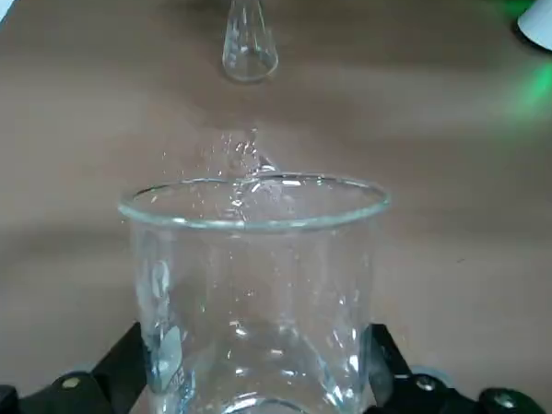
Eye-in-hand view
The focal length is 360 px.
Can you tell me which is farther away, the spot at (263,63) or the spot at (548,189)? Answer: The spot at (263,63)
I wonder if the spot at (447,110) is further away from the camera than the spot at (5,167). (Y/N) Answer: Y
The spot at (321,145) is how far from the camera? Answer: 0.50 m
